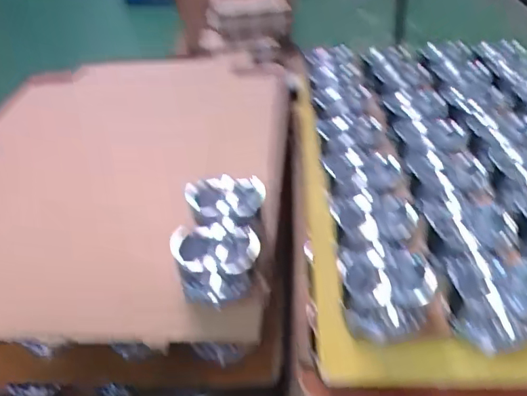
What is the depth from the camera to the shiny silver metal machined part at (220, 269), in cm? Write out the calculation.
Edges: (170, 251), (260, 251)
True size across the view ~ 9.3 cm
Size in the image = 260 - 170 = 90 px
Focal length ~ 520 px
Depth = focal length * true size / size in the image = 520 * 9.3 / 90 = 53.7 cm
